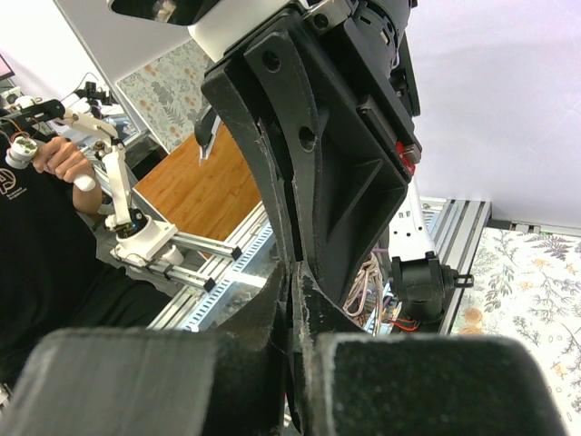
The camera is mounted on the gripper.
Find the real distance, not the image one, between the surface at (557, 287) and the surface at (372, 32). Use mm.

582 mm

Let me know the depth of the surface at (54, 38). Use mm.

2330 mm

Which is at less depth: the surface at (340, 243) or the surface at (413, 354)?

the surface at (413, 354)

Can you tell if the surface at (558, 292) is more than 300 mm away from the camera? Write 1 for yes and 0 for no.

1

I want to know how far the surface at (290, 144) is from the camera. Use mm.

151 mm

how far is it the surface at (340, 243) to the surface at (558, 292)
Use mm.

572 mm

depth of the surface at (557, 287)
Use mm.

566 mm

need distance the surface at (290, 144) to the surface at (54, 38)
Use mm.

2945 mm

